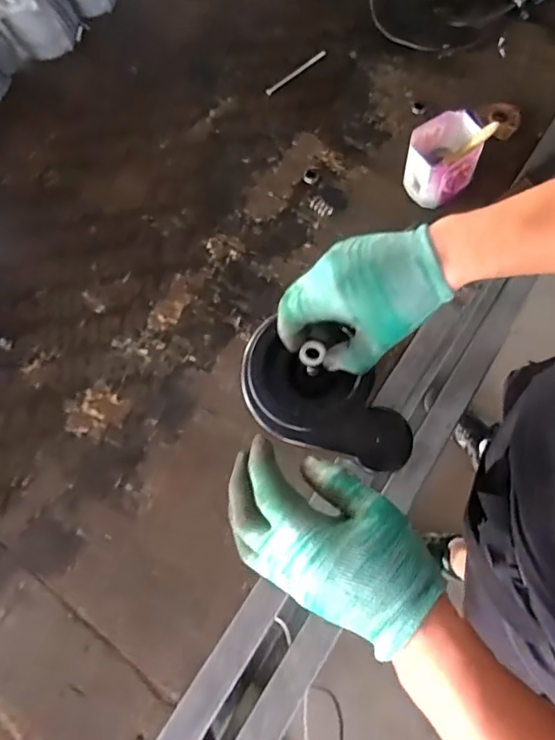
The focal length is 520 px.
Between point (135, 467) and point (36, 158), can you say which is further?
point (36, 158)

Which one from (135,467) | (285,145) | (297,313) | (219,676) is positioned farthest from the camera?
(285,145)

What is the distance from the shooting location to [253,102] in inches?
30.05

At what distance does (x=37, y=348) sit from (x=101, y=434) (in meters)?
0.14

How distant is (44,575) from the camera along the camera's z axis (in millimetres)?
641

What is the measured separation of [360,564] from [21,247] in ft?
2.04

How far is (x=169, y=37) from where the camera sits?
82.7 cm

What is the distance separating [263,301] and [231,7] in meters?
0.57

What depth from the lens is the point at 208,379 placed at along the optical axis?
0.67 metres

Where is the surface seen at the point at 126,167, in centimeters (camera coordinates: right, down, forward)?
(-22.3, -31.0, 77.4)

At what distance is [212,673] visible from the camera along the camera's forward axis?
23.49 inches

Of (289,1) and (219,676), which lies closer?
(219,676)

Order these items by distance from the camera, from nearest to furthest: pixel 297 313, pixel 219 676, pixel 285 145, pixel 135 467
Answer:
pixel 297 313
pixel 219 676
pixel 135 467
pixel 285 145

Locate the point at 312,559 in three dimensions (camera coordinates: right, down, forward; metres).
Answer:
(0.026, 0.113, 0.356)

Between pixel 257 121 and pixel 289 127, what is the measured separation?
4.9 cm

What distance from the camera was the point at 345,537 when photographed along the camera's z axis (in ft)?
1.16

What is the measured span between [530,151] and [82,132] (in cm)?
67.1

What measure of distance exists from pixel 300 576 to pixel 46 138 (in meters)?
0.71

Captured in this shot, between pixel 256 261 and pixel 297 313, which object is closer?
pixel 297 313

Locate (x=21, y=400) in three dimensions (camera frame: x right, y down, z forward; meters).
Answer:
(-0.297, 0.024, 0.688)

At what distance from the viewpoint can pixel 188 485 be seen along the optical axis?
2.127 ft

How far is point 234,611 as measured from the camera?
614 millimetres

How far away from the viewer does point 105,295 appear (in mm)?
713
